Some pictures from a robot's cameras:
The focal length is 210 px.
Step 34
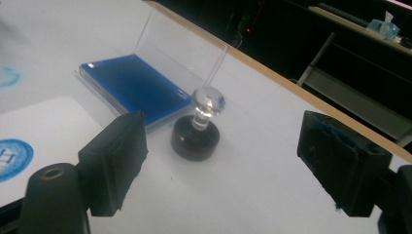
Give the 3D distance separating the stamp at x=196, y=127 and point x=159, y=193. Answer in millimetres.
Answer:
74
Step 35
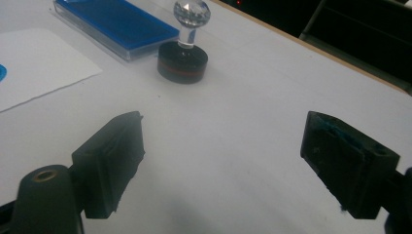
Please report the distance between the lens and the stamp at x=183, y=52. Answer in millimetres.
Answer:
214
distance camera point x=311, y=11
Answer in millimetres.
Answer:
1456
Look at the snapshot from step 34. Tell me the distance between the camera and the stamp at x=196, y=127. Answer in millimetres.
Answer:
223
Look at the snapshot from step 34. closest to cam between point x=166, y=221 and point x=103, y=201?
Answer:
point x=103, y=201
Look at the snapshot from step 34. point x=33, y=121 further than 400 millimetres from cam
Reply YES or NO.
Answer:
NO.
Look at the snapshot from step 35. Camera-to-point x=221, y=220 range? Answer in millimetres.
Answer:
131
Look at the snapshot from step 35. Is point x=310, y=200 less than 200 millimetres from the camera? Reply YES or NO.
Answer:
YES.
